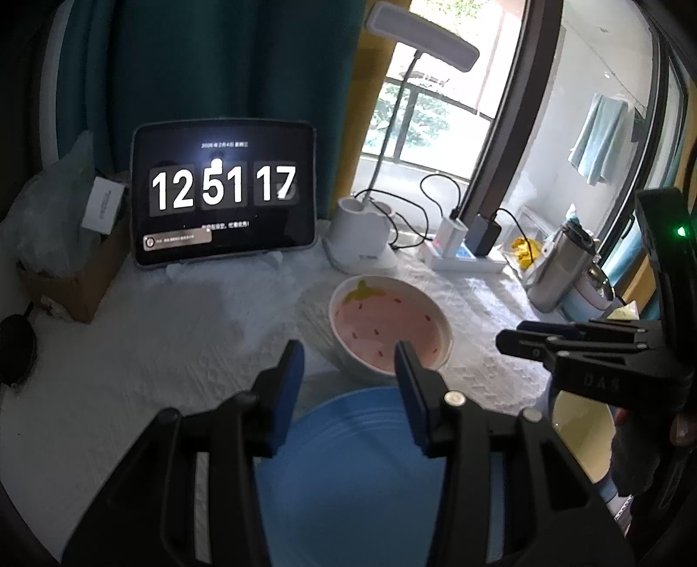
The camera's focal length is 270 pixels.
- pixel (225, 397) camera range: 0.198 meters
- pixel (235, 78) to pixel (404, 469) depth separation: 0.087 meters
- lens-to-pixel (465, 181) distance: 2.071 meters
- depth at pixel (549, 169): 1.845 meters
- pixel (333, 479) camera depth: 0.161 meters
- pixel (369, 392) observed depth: 0.190 meters
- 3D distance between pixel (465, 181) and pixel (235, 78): 2.247 meters
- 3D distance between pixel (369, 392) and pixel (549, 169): 2.793 meters
